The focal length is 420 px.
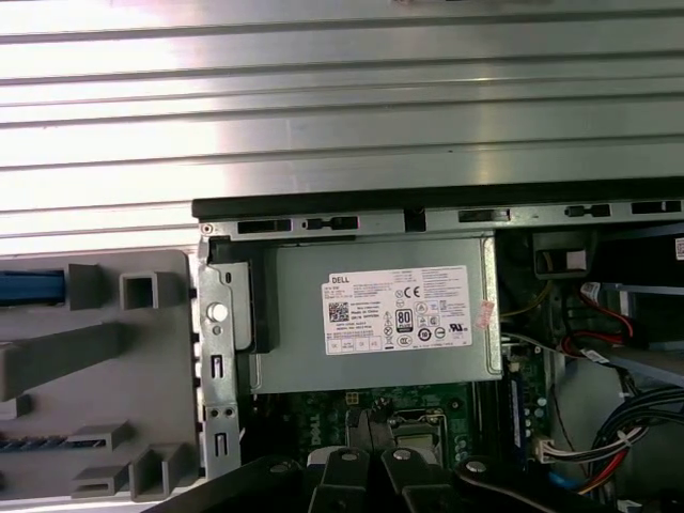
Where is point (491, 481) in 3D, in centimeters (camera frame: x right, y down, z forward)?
(3.5, 5.1, 9.8)

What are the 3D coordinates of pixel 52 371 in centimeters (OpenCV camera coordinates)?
(-19.4, 7.4, 28.0)

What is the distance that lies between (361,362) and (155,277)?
19.7cm

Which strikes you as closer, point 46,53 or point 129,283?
point 129,283

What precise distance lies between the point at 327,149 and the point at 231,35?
136 millimetres

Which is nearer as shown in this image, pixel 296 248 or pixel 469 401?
pixel 296 248

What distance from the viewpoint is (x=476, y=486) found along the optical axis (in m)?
0.097

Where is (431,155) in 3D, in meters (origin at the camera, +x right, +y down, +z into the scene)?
(0.081, -0.096, 0.385)

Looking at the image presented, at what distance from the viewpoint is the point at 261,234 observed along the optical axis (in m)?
0.212

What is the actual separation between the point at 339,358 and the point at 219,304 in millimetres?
67

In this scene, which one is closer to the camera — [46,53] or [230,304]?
[230,304]

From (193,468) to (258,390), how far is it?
20.6 centimetres

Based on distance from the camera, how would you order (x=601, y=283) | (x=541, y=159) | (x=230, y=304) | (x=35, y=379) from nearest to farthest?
(x=230, y=304) < (x=35, y=379) < (x=601, y=283) < (x=541, y=159)

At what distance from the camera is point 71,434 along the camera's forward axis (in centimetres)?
36.4

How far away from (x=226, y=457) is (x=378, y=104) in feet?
1.027

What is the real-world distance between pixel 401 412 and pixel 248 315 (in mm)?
206

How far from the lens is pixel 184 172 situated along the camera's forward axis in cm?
37.9

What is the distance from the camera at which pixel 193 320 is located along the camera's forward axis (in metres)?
0.375

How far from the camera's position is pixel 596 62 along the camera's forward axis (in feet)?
1.290

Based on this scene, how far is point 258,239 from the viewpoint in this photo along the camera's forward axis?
21.2 cm

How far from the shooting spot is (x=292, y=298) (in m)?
0.222

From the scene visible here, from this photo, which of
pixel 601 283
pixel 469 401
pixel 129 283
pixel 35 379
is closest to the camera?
pixel 35 379

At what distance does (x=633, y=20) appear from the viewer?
0.396 m
